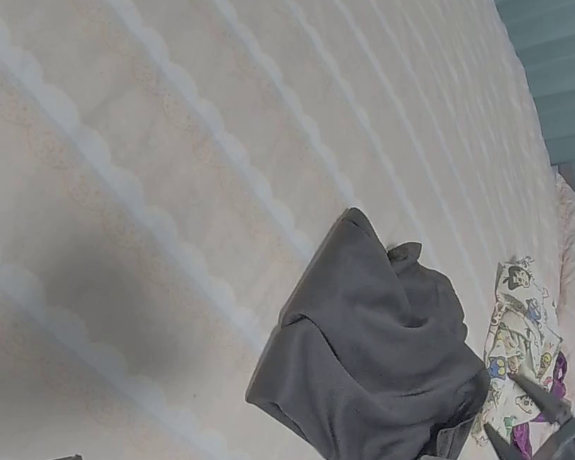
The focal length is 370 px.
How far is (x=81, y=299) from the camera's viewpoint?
16.3cm

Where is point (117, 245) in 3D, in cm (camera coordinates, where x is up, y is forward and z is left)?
(-0.6, 18.1, 8.9)

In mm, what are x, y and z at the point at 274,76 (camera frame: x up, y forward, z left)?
(120, 280, 9)

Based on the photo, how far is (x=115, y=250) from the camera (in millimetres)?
179

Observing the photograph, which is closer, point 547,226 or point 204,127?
point 204,127

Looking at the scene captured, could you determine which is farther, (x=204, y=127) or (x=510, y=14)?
(x=510, y=14)

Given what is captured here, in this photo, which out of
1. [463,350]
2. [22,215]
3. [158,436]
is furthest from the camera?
[463,350]

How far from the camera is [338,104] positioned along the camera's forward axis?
13.05 inches

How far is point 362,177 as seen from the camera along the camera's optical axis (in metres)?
0.342

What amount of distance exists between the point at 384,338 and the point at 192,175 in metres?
0.197

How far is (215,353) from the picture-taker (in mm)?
213

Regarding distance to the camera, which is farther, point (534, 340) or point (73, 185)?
point (534, 340)

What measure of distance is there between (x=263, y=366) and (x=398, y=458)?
8.16 inches

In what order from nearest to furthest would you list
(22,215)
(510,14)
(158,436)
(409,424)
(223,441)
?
(22,215), (158,436), (223,441), (409,424), (510,14)

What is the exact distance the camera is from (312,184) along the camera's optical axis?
0.962 feet

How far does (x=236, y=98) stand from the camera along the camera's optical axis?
25.2cm

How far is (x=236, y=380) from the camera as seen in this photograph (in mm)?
221

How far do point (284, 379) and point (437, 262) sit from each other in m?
0.289

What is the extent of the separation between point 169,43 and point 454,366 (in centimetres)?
38.6

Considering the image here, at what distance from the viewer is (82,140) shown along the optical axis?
0.574 feet

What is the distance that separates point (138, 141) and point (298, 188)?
4.96 inches

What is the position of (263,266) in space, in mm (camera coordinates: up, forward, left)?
(-25, 249, 16)

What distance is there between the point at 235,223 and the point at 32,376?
149mm
